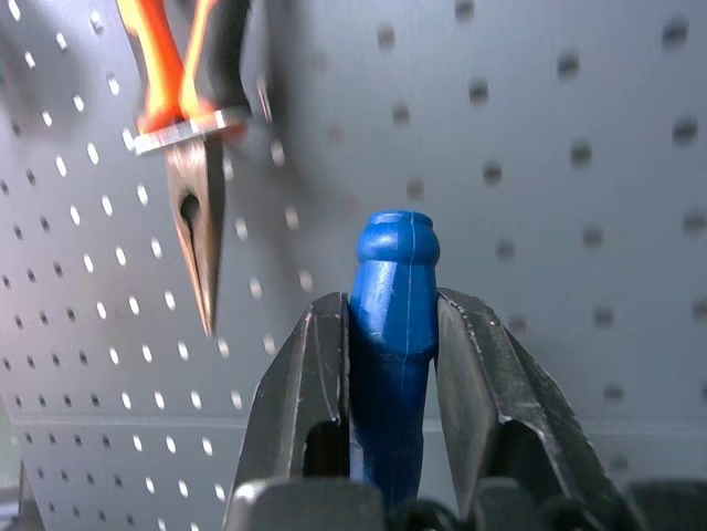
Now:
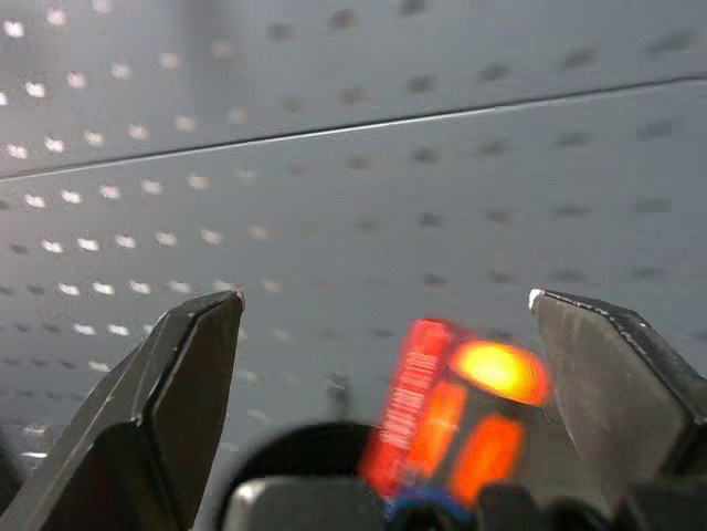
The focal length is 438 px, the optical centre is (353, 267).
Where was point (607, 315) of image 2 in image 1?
on the gripper
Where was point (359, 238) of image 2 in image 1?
hidden
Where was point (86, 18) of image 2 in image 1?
hidden
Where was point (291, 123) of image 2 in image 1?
hidden
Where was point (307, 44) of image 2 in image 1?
hidden
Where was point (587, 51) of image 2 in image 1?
out of view
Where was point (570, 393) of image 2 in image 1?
on the gripper
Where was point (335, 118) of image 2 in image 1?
hidden
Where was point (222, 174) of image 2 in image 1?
hidden
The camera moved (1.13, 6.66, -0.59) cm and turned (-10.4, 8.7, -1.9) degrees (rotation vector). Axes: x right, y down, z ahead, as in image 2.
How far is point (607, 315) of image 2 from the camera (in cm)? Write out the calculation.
Match in image 1: it moves with the camera, so can't triangulate
Depth by eye ≈ 7.9 cm
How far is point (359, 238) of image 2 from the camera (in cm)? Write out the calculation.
Match in image 1: hidden, so can't triangulate
Depth by eye ≈ 21.7 cm
